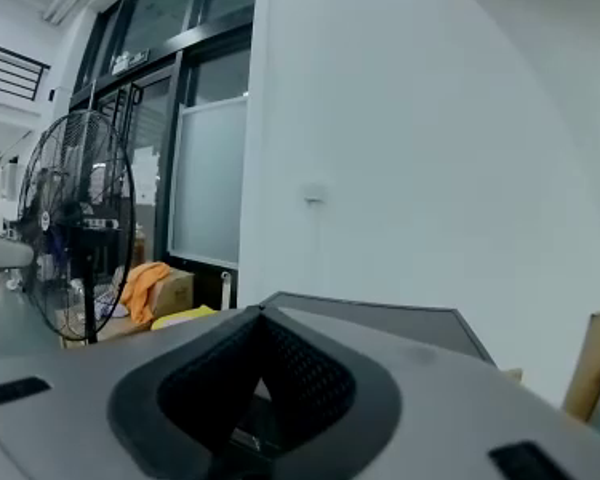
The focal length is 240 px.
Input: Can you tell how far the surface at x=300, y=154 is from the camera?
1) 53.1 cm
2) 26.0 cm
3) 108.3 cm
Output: 3
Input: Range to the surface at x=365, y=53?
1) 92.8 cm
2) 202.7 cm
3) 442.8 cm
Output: 1
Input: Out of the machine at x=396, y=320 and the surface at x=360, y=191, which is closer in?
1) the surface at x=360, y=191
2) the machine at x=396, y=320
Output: 2
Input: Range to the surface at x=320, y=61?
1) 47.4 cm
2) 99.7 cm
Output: 2
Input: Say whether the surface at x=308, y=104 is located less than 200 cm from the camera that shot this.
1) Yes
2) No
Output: 1
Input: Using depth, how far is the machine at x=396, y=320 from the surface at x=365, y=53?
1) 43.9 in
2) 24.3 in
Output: 1
